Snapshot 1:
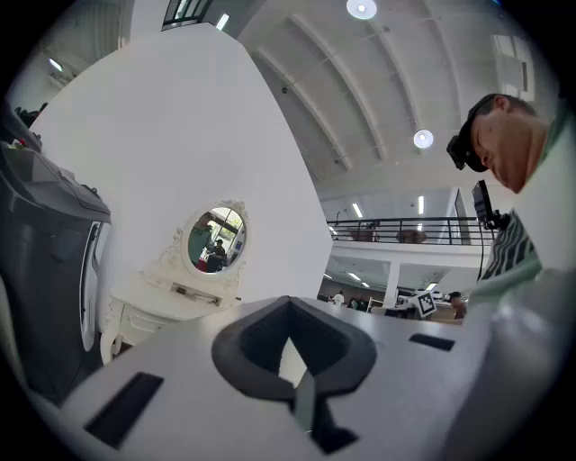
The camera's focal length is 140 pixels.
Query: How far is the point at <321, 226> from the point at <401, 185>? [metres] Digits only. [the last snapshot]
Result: 4.84
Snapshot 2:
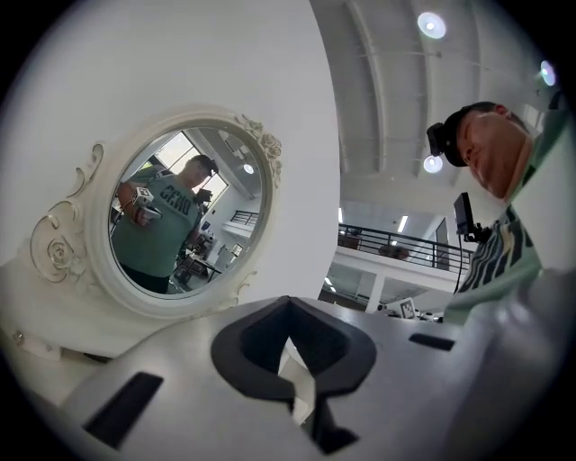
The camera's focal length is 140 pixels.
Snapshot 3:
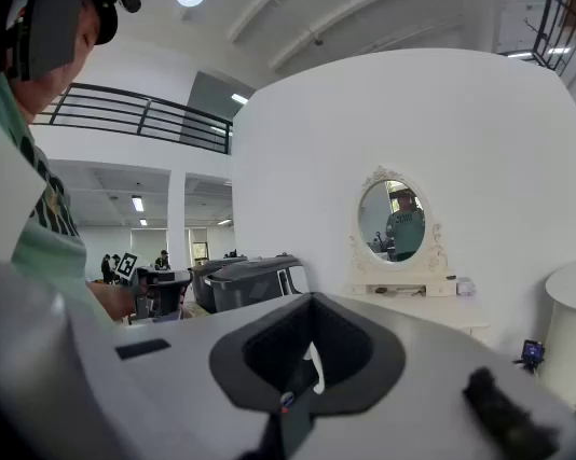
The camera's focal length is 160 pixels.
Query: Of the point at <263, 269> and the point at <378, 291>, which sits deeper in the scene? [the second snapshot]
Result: point at <378, 291>
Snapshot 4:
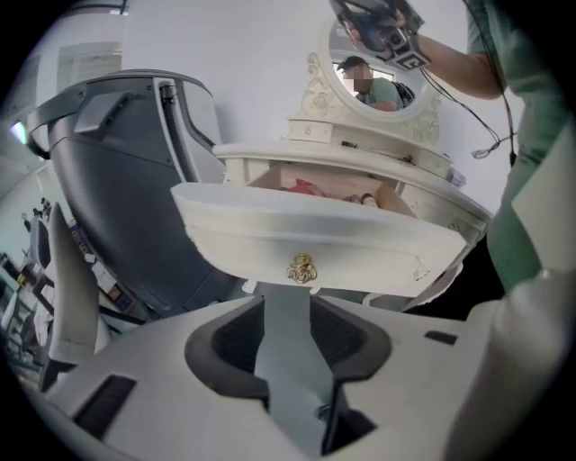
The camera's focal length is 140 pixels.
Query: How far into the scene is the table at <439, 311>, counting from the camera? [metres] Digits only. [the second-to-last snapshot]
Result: 0.54
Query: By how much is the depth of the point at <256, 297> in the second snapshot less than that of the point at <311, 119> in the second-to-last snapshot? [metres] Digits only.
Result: 0.82
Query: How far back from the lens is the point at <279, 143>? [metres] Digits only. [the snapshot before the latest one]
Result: 1.77
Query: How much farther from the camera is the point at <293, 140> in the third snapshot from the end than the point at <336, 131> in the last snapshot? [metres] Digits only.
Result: 0.14
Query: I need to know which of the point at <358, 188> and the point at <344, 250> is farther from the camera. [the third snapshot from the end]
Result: point at <358, 188>
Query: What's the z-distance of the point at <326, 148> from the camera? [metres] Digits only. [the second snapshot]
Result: 1.00
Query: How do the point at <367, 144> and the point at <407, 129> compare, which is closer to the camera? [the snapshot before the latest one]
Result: point at <407, 129>
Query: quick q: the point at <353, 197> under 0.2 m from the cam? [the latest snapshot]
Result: no
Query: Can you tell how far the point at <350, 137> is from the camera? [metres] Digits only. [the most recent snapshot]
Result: 0.48
